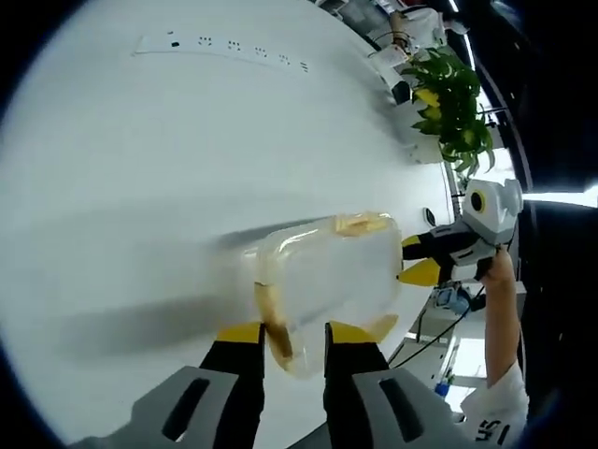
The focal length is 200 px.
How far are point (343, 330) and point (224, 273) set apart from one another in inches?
4.33

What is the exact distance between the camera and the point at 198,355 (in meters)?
0.134

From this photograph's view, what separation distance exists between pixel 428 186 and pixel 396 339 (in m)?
0.598

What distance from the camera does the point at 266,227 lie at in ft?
0.629

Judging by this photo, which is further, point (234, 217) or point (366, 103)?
point (366, 103)

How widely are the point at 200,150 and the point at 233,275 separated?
11.7 cm

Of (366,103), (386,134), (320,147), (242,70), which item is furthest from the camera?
(386,134)

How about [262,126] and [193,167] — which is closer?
[193,167]

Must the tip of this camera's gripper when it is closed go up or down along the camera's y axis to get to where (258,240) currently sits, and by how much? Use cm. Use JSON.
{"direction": "up", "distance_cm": 4.2}

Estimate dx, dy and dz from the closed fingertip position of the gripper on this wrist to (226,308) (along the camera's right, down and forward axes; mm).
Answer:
(-59, 17, 34)

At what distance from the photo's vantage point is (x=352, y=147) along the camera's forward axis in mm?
304

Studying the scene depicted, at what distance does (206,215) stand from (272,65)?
9.26 inches

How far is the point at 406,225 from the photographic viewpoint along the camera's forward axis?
0.432 m

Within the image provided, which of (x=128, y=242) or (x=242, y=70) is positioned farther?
(x=242, y=70)

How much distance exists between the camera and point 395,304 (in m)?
0.369

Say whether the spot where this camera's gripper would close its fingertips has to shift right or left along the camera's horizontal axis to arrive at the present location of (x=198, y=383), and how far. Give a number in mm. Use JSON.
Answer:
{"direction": "left", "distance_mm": 32}

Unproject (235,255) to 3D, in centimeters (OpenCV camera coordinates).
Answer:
(-5.4, 2.1, 17.0)

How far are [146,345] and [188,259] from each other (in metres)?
0.087

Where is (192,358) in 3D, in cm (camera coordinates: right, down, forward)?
(-9.1, 11.2, 13.0)

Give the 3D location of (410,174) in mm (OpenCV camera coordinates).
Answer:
(343, -172, 506)

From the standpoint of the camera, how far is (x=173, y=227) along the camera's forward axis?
5.36 inches

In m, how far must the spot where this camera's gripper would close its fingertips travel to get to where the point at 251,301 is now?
0.066

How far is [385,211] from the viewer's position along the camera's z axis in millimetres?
356

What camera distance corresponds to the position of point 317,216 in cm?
23.6

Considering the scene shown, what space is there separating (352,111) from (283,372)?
43.9 cm

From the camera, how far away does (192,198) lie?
14.8 cm

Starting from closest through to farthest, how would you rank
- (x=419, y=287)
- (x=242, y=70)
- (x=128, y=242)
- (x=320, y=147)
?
(x=128, y=242)
(x=242, y=70)
(x=320, y=147)
(x=419, y=287)
